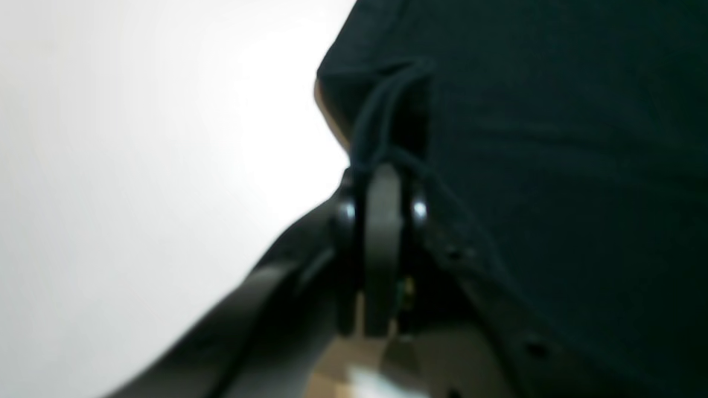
What is the true 3D distance from the surface at (519,184) to the surface at (640,97)? Spell it out.
Ten centimetres

What is the depth value of the surface at (519,184)? Spell it out.
Nineteen centimetres

How far away from the viewer does the surface at (613,147) sit? Spell it out.
Twenty centimetres

Guess how far the surface at (640,97) is from the lens. Spell it out.
Twenty-two centimetres

the depth at the surface at (135,42)? Spell it out.
Twenty centimetres

Please estimate how far the surface at (575,144) lies from the surface at (135,42). Spell it out.
Twenty-two centimetres

For this image, determine the depth of the surface at (39,189). Spell it out.
Seventeen centimetres

Distance, the surface at (39,189) to the surface at (613,147)? Spell it out.
Twenty-seven centimetres

